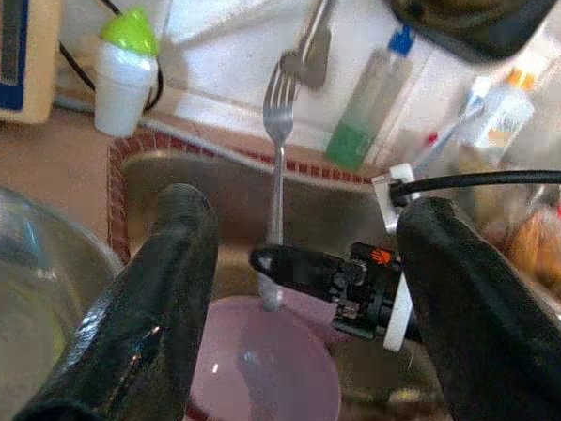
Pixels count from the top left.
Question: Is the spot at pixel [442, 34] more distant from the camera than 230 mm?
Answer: Yep

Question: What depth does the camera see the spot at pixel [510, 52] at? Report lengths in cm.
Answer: About 57.2 cm

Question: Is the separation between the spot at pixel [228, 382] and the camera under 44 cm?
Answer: Yep

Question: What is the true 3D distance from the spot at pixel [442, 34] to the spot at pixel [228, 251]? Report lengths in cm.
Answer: About 42.7 cm

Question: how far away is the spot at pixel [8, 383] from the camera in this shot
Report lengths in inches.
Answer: About 5.8 in

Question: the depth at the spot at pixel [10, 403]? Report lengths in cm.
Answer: About 14.3 cm

